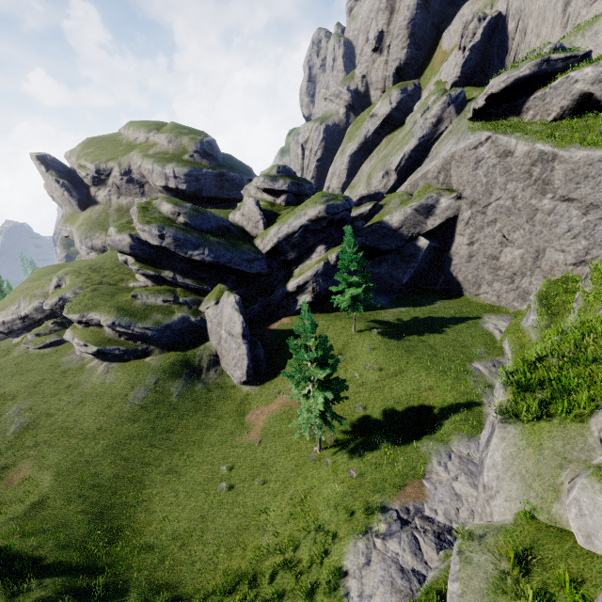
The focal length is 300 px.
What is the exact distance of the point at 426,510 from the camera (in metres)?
13.8

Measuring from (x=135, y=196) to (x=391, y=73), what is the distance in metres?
56.9

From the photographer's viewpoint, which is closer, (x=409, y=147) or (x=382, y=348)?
(x=382, y=348)

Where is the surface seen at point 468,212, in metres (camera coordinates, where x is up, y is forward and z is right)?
(10.00, 33.88, 18.90)

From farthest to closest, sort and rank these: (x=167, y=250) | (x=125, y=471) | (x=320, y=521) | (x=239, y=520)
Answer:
1. (x=167, y=250)
2. (x=125, y=471)
3. (x=239, y=520)
4. (x=320, y=521)

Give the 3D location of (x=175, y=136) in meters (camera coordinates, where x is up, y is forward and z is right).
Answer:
(31.01, 56.88, -23.73)

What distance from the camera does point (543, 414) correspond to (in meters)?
10.2

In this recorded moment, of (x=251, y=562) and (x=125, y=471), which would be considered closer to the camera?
(x=251, y=562)

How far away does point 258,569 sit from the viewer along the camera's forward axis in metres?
15.2

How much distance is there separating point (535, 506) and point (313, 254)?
28722 mm

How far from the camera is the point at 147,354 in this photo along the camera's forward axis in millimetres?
32062

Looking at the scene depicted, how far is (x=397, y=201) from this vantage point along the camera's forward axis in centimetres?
3903

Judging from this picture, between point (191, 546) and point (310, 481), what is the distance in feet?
25.5

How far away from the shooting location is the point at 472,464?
15945 millimetres

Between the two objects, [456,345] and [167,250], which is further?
[167,250]

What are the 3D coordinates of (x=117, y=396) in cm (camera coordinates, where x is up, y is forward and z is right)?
(-879, 2772, -1693)

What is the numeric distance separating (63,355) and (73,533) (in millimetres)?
22410

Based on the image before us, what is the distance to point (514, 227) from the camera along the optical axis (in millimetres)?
29656

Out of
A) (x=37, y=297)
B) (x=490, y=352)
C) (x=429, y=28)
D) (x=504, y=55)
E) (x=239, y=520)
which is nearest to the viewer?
(x=239, y=520)

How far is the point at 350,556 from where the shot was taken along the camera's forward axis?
1259 cm

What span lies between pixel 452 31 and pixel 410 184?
4212cm

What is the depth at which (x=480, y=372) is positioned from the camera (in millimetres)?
23391

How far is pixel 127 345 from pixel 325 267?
74.7 feet
